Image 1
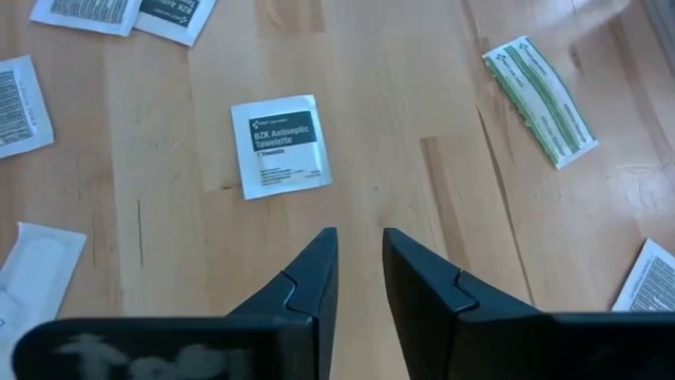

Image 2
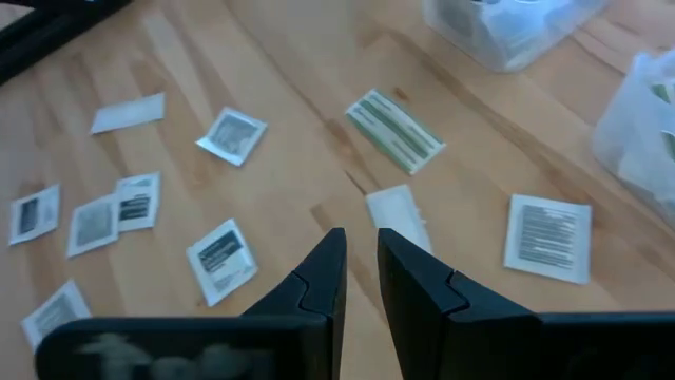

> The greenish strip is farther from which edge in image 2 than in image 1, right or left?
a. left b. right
b
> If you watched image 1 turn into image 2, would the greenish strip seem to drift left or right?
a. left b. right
a
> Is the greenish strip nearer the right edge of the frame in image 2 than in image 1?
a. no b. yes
a
